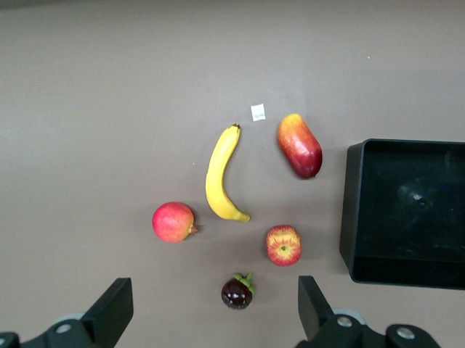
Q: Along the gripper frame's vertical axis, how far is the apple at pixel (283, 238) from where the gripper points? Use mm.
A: down: 78
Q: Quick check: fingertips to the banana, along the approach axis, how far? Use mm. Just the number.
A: 370
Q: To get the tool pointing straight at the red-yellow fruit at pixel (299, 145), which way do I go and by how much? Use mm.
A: right: 124, up: 89
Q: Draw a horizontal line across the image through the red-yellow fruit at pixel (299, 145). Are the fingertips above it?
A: no
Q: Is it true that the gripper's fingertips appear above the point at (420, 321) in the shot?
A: yes
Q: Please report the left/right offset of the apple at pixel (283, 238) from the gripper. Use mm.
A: right: 97
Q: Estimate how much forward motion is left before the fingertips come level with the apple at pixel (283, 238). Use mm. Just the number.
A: 335
